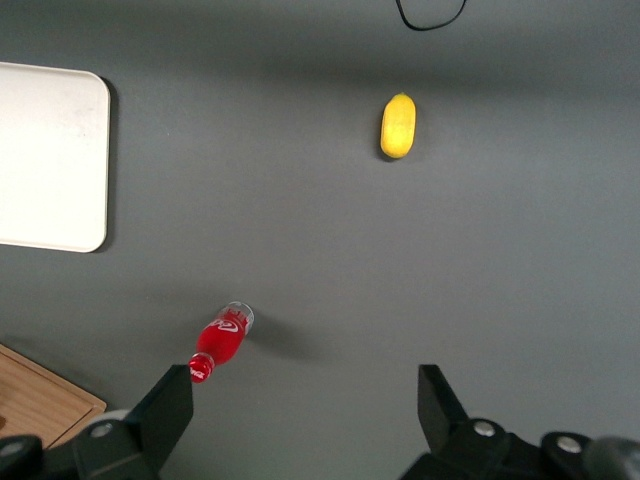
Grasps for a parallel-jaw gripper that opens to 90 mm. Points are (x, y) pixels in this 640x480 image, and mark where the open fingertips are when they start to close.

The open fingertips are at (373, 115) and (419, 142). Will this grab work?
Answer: Yes

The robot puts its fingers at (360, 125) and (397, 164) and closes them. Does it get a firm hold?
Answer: No

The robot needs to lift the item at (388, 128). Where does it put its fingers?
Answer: [[374, 124], [418, 129]]

